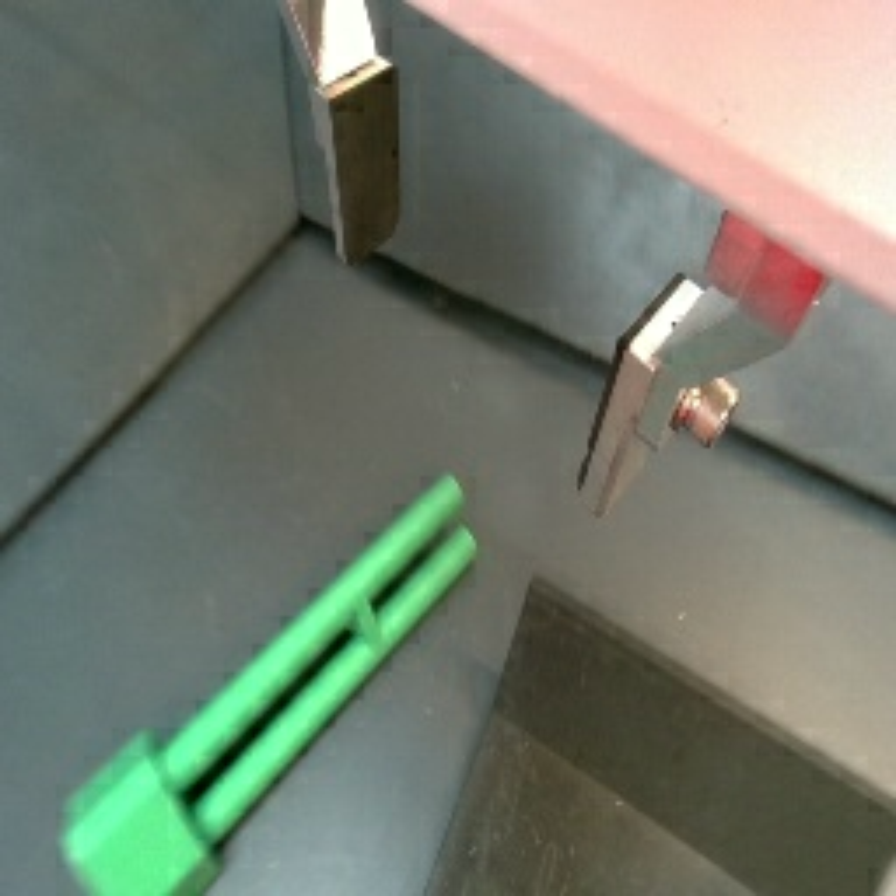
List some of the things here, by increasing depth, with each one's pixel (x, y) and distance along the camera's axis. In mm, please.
1. green plastic part: [152, 820]; 158 mm
2. dark gray tray: [603, 764]; 187 mm

